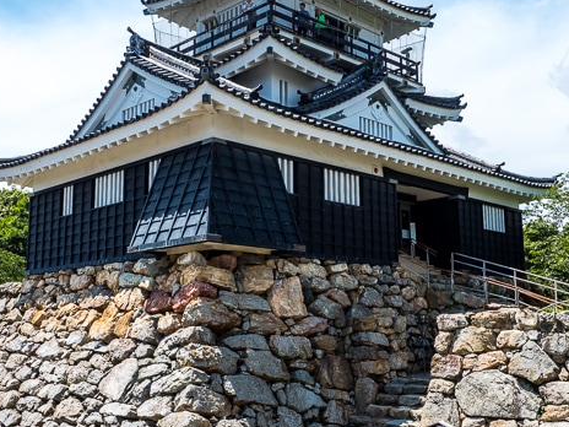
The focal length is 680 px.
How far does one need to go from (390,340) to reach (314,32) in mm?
11369

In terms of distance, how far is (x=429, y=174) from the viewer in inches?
699

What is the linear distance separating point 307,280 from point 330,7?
483 inches

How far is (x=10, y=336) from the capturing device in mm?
17167

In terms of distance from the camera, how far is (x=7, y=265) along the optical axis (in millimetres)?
25262

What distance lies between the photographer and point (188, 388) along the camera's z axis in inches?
471

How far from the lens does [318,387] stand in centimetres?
1346

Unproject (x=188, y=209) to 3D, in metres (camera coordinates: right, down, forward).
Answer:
(-1.89, -0.08, 13.49)

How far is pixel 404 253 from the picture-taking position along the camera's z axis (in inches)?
708

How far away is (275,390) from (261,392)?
0.40m

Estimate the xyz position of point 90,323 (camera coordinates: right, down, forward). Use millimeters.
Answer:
(-4228, 2387, 14934)

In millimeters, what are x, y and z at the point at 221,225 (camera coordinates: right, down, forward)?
(-1196, 220, 12981)

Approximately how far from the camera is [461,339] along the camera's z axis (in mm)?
12493

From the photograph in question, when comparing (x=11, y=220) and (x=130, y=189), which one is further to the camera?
(x=11, y=220)

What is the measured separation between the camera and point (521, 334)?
38.6 ft

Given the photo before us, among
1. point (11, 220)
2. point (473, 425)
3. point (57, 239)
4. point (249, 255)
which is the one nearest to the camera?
point (473, 425)

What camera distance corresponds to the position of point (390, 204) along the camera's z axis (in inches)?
660

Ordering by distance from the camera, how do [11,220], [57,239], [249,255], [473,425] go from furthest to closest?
[11,220] > [57,239] > [249,255] > [473,425]

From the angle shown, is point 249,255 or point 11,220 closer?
point 249,255

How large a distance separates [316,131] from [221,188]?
259 centimetres

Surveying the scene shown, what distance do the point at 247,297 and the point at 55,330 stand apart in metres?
5.11

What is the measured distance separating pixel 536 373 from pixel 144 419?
271 inches
